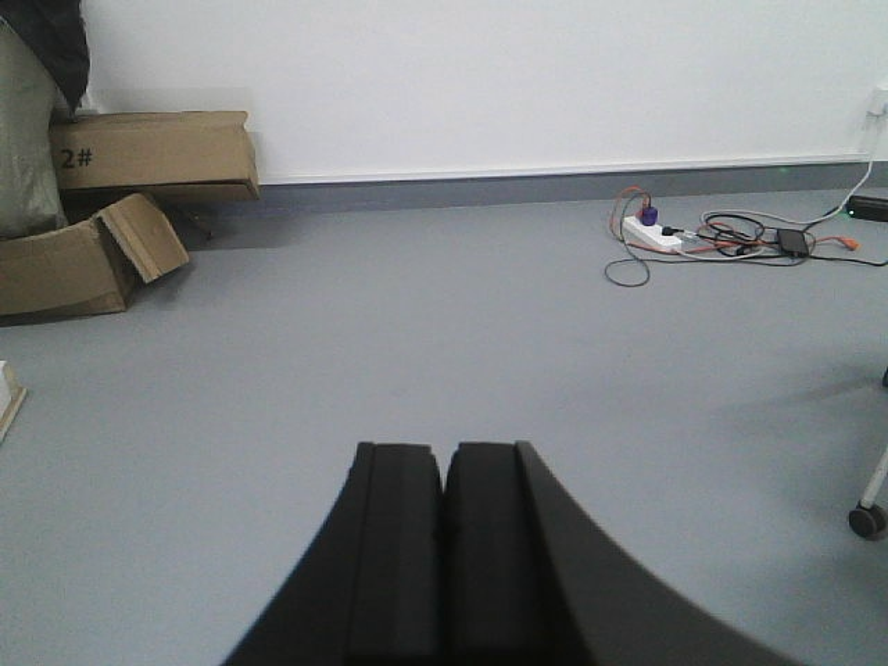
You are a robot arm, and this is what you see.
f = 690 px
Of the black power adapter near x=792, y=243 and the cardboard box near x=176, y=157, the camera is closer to the cardboard box.
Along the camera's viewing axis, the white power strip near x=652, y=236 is 217.6 cm out.
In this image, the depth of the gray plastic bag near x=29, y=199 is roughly 160.8 cm.
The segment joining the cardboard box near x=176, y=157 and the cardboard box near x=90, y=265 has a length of 38.1 cm.
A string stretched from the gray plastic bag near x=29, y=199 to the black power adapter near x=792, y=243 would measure 212.5 cm.
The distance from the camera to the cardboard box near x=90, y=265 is 171.4 cm.
